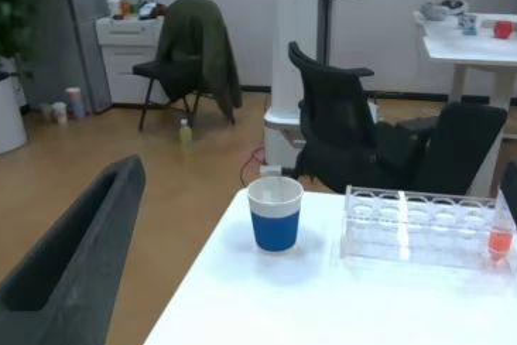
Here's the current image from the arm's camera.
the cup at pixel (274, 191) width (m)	0.062
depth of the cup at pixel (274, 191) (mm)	644
